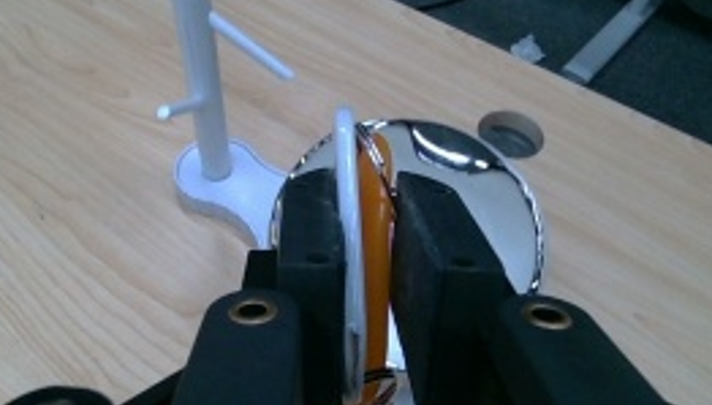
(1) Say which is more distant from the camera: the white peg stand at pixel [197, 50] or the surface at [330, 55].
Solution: The surface at [330, 55].
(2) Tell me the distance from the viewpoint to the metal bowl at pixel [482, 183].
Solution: 27.6cm.
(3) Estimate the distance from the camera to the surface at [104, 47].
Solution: 48.5cm.
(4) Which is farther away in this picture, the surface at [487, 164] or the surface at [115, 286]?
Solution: The surface at [115, 286].
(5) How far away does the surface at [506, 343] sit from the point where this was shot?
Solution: 7.1cm.
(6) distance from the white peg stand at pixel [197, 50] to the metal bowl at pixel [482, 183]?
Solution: 16.3cm.
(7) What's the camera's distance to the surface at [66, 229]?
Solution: 37.7cm.
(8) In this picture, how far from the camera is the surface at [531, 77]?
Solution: 48.9cm.
